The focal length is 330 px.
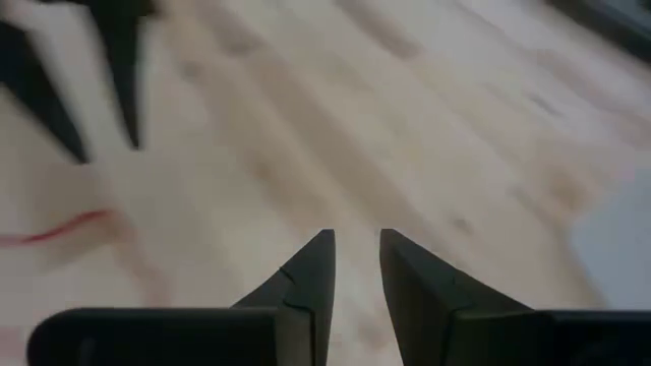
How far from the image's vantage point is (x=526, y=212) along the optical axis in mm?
239

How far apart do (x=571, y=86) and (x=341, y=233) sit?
27.1cm

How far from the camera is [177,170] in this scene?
23.4 cm

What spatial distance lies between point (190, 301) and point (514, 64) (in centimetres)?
34.7

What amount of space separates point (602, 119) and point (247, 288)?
1.087ft

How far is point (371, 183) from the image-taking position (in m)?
0.242

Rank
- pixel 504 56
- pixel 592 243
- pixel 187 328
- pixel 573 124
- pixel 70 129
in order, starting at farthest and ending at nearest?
pixel 504 56 > pixel 573 124 > pixel 592 243 > pixel 70 129 > pixel 187 328

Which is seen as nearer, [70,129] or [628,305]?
[70,129]

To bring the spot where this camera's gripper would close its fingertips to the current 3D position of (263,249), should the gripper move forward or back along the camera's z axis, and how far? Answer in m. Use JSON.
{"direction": "forward", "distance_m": 0.101}

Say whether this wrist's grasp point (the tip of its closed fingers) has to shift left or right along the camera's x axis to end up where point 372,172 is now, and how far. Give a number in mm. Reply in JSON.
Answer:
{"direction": "right", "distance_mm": 24}

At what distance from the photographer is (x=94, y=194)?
220 millimetres

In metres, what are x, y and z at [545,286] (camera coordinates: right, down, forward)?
(0.142, 0.065, 0.214)

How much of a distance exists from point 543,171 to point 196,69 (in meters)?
0.297

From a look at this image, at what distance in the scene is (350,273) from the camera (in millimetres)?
208

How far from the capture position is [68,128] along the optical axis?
15.2 centimetres

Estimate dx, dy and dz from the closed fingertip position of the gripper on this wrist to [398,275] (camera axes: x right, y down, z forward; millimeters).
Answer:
(8, 5, -22)

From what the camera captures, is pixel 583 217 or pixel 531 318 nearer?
pixel 531 318

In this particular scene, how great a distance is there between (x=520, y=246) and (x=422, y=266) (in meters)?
0.185

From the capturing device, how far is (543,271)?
0.218 meters

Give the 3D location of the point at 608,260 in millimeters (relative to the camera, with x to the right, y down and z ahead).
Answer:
(194, 52, 226)

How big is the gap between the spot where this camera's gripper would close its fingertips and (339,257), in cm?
10.7

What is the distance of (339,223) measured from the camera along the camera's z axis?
22.4 cm

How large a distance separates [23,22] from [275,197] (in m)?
0.288

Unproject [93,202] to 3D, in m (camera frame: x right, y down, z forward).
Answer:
(-0.153, 0.011, 0.217)

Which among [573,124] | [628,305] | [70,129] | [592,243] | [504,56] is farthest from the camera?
[504,56]

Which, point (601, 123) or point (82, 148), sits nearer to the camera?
point (82, 148)

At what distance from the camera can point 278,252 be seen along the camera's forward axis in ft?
0.691
